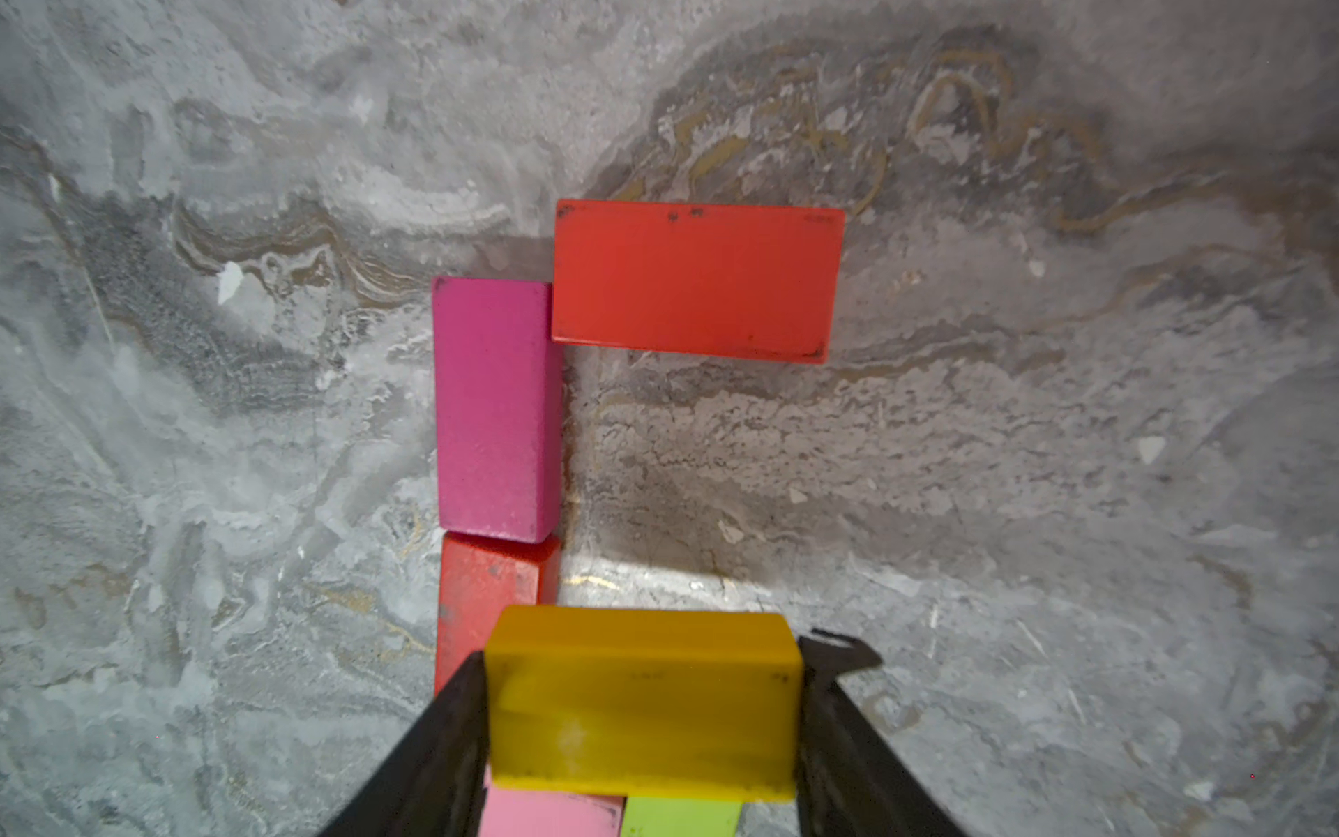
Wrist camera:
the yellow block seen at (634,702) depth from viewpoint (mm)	83
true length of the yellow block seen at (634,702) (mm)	55
